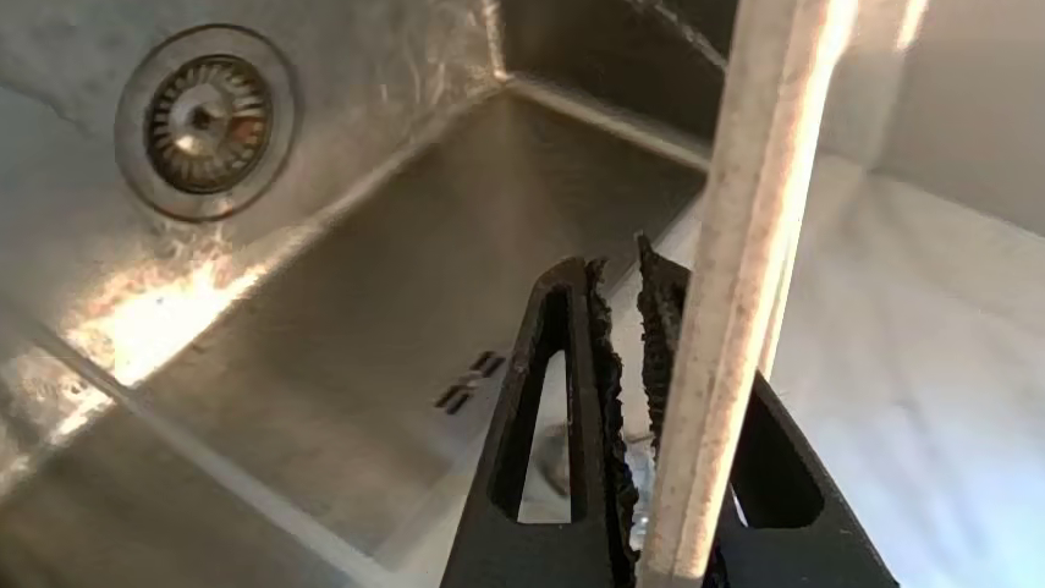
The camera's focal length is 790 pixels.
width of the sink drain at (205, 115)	10.7 centimetres
